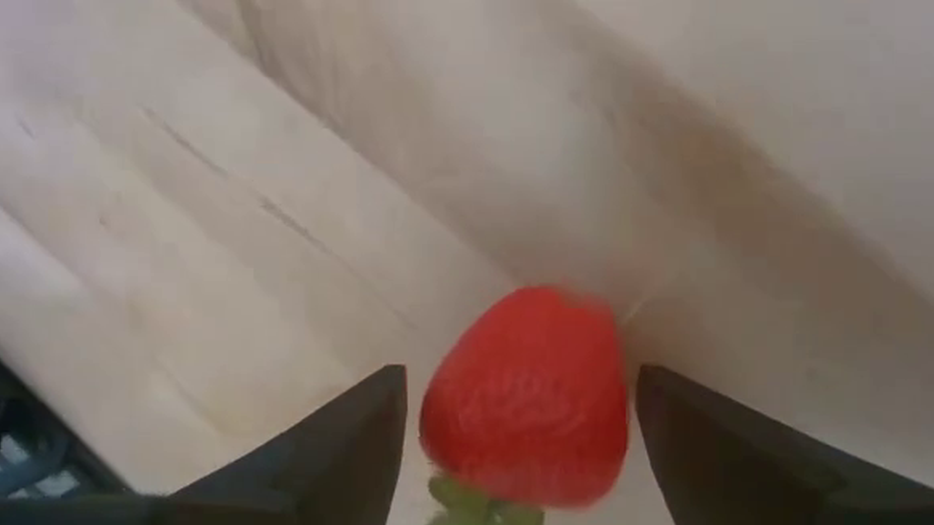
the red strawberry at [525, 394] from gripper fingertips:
1.5 centimeters.
